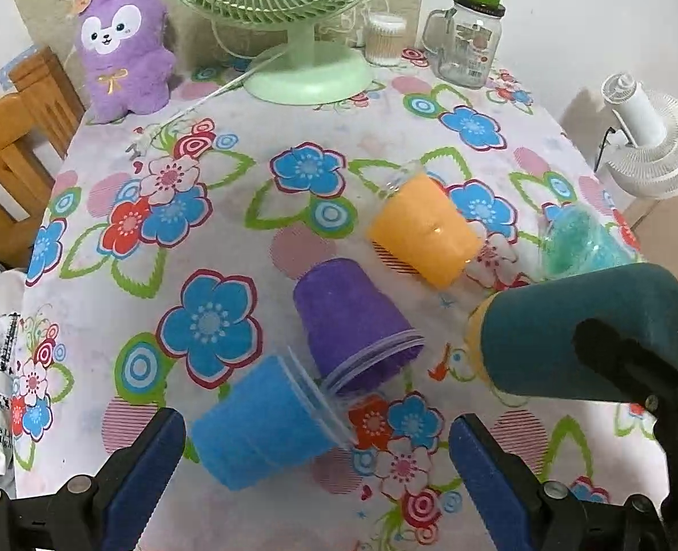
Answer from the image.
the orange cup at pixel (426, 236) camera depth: 24cm
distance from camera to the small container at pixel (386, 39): 42cm
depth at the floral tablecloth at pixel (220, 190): 32cm
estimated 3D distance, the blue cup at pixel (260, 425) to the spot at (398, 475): 11cm
